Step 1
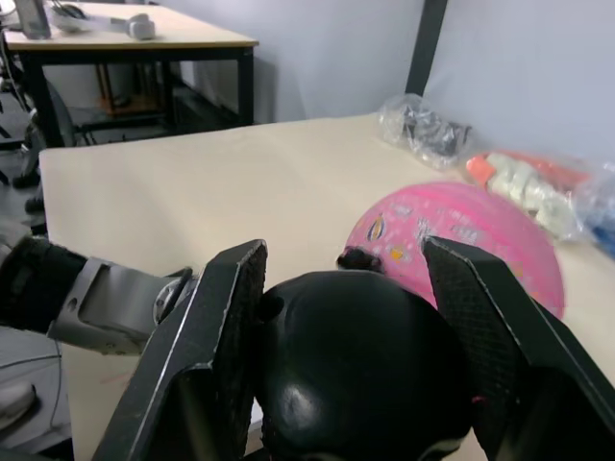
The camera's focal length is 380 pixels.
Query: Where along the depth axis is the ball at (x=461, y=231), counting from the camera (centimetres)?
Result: 25.1 centimeters
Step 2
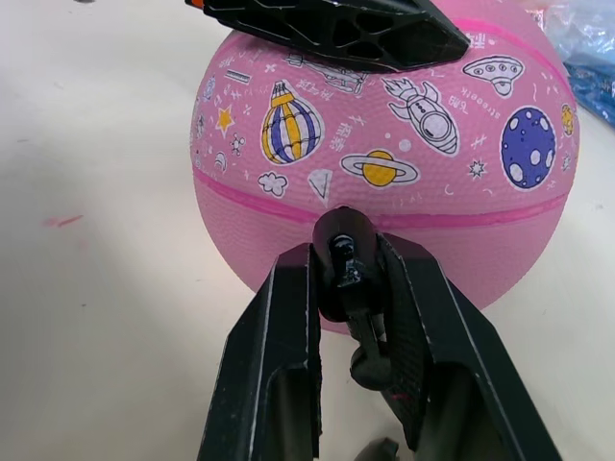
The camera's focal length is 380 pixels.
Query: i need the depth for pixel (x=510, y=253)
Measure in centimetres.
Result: 12.6 centimeters
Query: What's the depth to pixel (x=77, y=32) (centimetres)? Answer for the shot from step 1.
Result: 126.1 centimeters
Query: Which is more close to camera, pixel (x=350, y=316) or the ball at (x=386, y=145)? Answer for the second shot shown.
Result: pixel (x=350, y=316)
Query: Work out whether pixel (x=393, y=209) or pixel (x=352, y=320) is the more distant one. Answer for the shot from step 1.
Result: pixel (x=393, y=209)
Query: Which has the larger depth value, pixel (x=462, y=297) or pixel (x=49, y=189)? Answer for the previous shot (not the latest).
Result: pixel (x=49, y=189)
